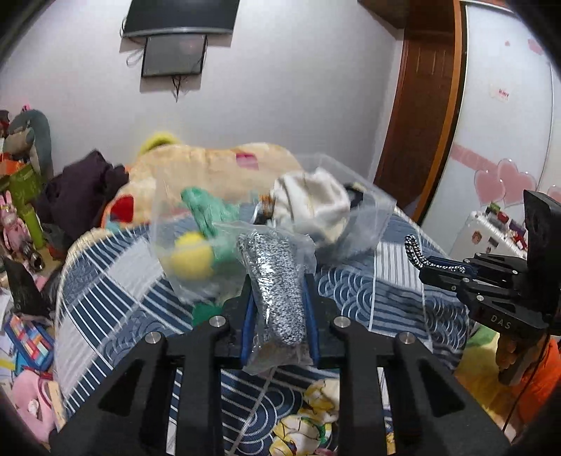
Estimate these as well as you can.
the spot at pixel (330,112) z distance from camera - 1702 mm
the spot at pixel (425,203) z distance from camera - 1200 mm
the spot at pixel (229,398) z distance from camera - 123 mm
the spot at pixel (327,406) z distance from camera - 111 mm
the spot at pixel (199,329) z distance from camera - 72 mm
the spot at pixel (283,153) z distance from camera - 872 mm
